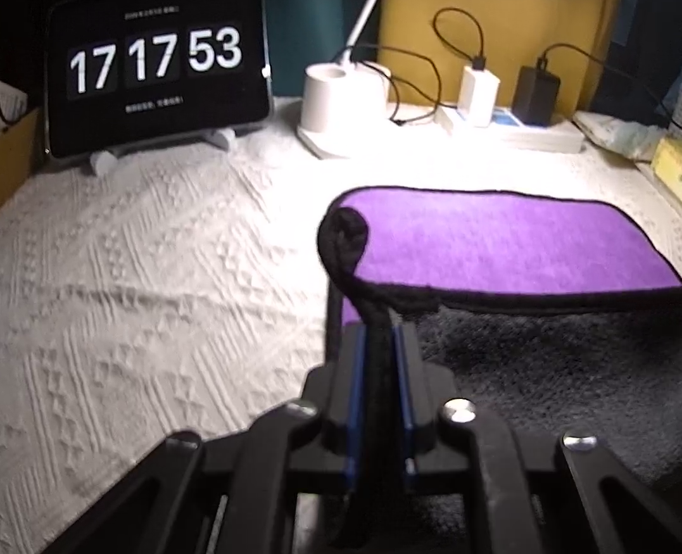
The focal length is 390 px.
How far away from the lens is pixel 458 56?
0.400 metres

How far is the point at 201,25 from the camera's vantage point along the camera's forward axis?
328mm

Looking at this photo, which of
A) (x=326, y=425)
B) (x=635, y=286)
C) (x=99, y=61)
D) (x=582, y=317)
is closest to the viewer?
(x=326, y=425)

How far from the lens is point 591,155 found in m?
0.418

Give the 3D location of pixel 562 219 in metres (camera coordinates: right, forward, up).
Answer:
(0.197, 0.304, 0.048)

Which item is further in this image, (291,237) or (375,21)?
(375,21)

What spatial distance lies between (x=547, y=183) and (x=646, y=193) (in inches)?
6.26

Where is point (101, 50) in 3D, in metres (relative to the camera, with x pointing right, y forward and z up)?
(-0.258, 0.296, 0.224)

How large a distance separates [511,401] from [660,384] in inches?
3.24

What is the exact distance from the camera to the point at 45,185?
307 millimetres

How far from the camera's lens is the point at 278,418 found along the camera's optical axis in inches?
3.14

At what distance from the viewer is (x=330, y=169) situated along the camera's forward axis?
345mm

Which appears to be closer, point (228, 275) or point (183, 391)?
point (183, 391)

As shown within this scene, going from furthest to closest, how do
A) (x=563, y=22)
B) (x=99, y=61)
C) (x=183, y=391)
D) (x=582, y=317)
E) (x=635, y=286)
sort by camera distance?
(x=563, y=22), (x=99, y=61), (x=635, y=286), (x=183, y=391), (x=582, y=317)

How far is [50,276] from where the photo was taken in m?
0.230

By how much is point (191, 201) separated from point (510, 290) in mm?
254

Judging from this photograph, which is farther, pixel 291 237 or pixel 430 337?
pixel 291 237

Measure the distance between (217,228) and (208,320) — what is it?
8.4 centimetres

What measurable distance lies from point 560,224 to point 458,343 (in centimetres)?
22.6

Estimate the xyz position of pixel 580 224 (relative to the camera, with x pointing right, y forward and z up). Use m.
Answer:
(0.215, 0.300, 0.044)

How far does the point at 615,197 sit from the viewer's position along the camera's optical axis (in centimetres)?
34.5

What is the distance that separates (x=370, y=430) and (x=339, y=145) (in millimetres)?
313

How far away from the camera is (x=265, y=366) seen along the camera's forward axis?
20.4 cm
